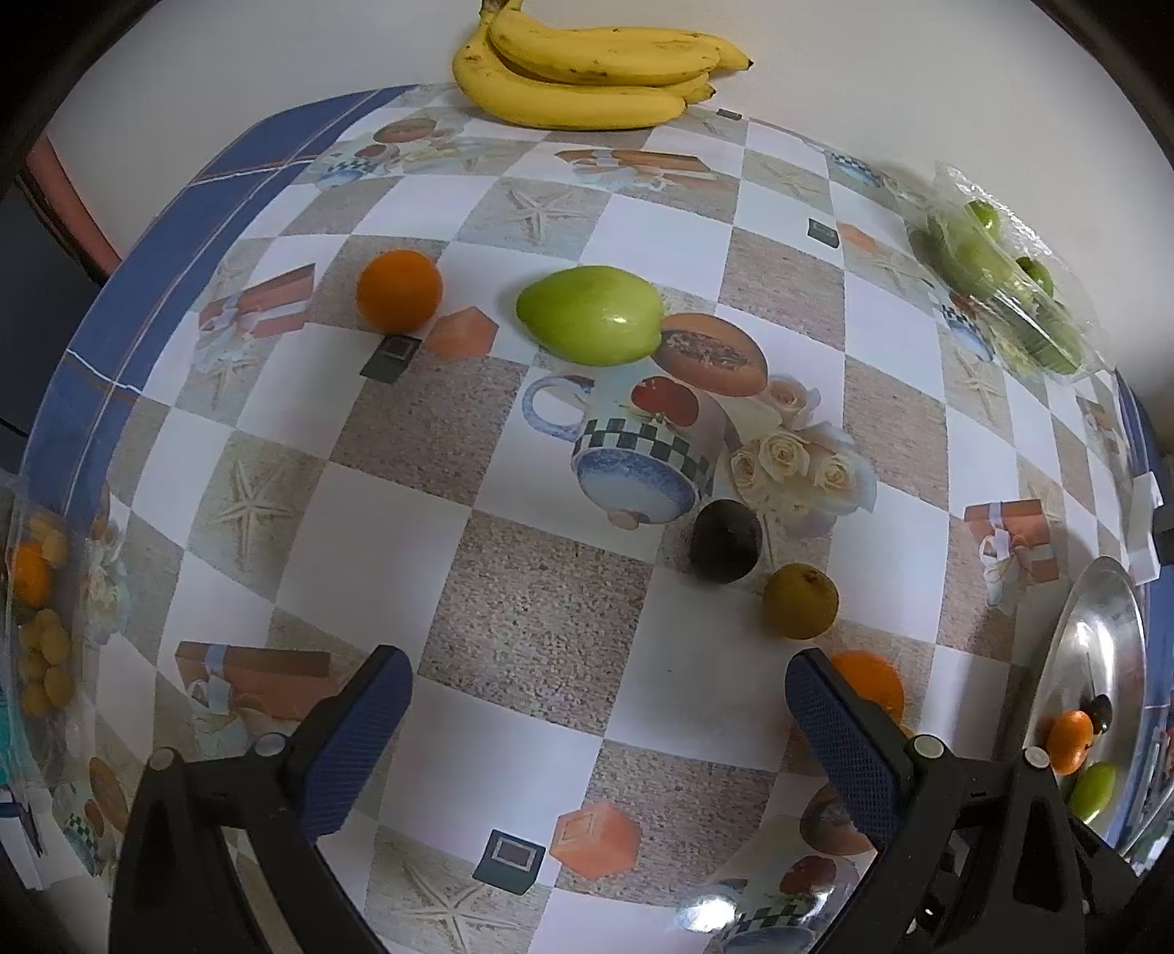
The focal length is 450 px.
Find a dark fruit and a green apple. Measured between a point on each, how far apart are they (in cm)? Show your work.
Dark fruit: at (727, 531), depth ≈ 13.8 cm
Green apple: at (596, 316), depth ≈ 14.6 cm
Difference across the image ≈ 8.5 cm
Depth difference = 14.6 - 13.8 = 0.8 cm
Straight-line distance = √(difference across the image² + depth difference²) = √(8.5² + 0.8²) = 8.5 cm
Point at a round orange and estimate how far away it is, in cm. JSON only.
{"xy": [397, 296], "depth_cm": 15.3}
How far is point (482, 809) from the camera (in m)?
0.129
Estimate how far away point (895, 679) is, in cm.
11.9
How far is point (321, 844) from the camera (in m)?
0.118
